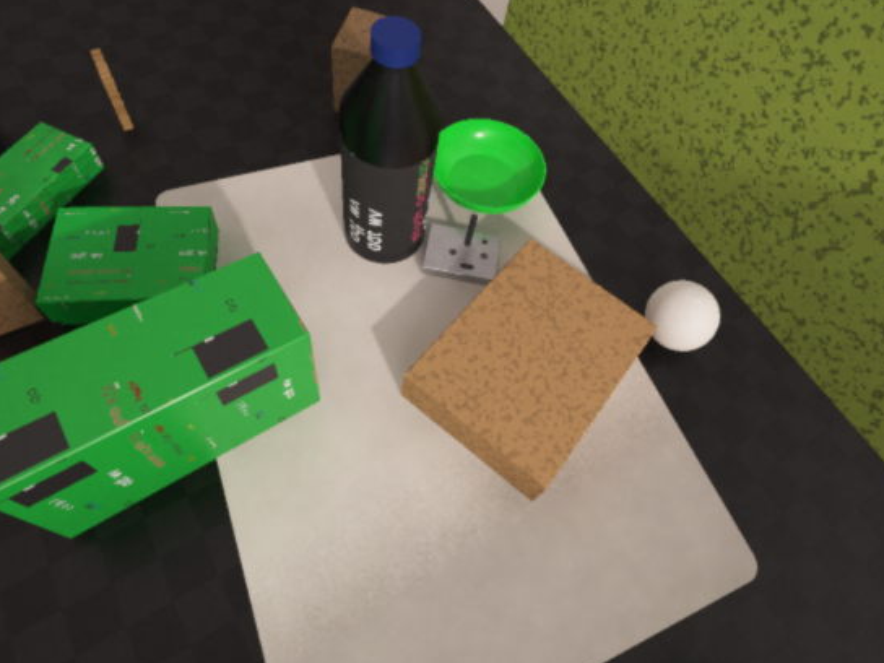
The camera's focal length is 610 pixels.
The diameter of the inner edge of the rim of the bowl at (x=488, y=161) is 10.2 centimetres.
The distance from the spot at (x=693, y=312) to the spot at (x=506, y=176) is 21.2 centimetres.
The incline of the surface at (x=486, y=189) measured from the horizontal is 0°.
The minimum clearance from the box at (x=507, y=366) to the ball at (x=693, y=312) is 0.6 centimetres.
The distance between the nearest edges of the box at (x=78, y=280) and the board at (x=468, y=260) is 16.3 centimetres.
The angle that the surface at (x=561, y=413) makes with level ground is 0°.
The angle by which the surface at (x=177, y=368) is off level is 0°.
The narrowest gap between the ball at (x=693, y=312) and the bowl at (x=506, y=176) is 13.0 centimetres.
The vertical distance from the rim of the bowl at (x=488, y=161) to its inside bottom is 2.6 centimetres.
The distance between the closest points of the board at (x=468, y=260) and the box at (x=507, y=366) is 0.4 centimetres.
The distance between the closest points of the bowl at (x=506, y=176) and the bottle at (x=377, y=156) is 1.9 centimetres.
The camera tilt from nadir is 27°.
